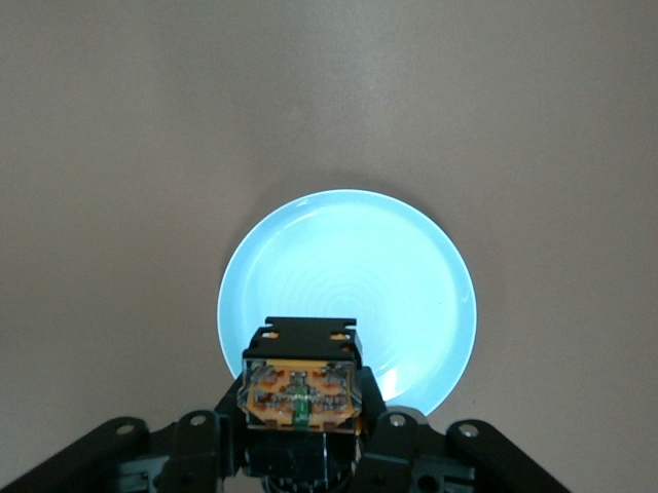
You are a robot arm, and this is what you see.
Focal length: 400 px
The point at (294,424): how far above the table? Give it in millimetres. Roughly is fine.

188

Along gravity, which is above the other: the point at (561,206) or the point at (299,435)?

point at (299,435)

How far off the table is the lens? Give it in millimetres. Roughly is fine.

298

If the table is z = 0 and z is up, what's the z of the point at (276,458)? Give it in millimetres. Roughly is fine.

188

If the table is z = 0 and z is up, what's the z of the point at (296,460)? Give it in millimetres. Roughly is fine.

189

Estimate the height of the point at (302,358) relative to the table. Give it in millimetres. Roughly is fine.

181

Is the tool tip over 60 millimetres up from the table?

yep

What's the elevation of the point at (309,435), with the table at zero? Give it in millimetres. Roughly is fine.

189

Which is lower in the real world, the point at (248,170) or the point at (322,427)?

point at (248,170)

